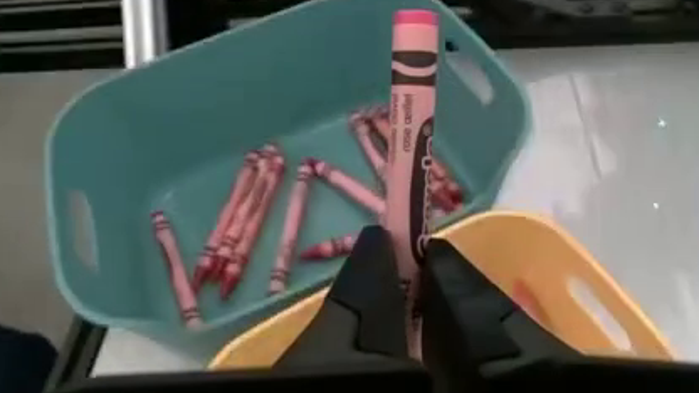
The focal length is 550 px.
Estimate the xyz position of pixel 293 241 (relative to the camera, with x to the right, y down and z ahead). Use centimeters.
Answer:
(-2.9, 2.3, 28.4)

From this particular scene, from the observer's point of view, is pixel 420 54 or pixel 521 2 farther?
pixel 521 2

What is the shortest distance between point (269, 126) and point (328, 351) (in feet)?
0.89

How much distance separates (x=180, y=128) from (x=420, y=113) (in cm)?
23.0

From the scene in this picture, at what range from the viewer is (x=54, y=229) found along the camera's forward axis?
0.22m

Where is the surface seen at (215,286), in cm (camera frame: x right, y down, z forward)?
(-6.8, 4.5, 27.8)

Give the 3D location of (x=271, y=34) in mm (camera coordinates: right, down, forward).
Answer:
(-42, -87, 288)

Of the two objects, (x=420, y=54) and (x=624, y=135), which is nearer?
(x=420, y=54)

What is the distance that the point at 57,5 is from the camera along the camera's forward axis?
44.2 centimetres

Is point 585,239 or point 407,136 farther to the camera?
point 585,239

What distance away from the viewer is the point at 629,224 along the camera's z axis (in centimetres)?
28.3

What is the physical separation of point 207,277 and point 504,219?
0.496 ft

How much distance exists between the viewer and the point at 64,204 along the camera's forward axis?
0.768ft

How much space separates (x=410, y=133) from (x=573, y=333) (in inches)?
6.54

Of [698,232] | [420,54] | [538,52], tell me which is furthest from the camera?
[538,52]

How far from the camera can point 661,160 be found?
30.3 cm

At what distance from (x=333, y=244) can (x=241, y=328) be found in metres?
0.08

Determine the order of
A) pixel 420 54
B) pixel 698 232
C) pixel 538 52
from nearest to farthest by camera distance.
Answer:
pixel 420 54, pixel 698 232, pixel 538 52

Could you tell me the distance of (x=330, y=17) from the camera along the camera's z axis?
0.964ft

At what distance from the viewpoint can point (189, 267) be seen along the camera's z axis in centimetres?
28.7

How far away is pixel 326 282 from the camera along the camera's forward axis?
22.2cm

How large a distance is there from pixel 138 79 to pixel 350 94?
121 mm

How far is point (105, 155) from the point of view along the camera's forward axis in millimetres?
276
